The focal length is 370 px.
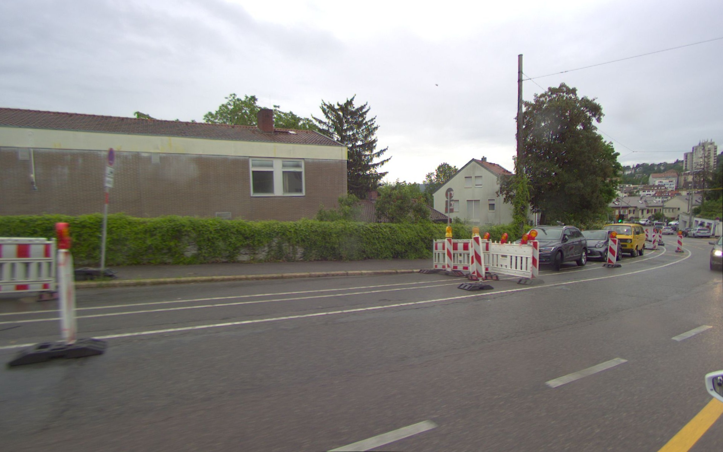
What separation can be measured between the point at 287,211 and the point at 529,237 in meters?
14.9

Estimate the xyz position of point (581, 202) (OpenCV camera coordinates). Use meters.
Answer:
(21.99, -2.57, 37.60)

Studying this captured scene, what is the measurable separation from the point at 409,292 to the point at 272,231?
588 centimetres

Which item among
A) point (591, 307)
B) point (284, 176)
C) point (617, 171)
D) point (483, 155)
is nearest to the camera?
point (591, 307)

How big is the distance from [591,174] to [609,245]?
872 inches

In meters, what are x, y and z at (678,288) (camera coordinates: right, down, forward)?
(7.90, 1.45, 9.34)

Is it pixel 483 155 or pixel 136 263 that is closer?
pixel 136 263

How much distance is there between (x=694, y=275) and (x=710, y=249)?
16.3 feet

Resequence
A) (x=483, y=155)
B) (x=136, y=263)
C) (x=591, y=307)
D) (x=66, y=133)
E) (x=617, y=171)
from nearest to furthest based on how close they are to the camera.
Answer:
(x=591, y=307) → (x=136, y=263) → (x=66, y=133) → (x=617, y=171) → (x=483, y=155)

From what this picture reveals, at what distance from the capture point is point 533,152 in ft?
121

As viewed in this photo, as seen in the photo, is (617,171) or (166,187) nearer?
(166,187)

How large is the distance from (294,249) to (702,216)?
77.9 metres

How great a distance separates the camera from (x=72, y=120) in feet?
62.5

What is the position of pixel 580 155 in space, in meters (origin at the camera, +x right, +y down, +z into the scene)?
(19.62, -6.38, 33.72)

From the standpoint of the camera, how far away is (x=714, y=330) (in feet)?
18.2

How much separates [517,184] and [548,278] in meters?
10.4

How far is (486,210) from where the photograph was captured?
44008 mm

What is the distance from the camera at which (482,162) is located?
4470 centimetres

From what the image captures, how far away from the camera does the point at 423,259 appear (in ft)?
47.5

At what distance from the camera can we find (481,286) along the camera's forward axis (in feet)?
30.0

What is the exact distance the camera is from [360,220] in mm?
14330

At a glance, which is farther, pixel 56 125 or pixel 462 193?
pixel 462 193

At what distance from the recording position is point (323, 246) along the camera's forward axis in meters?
13.3
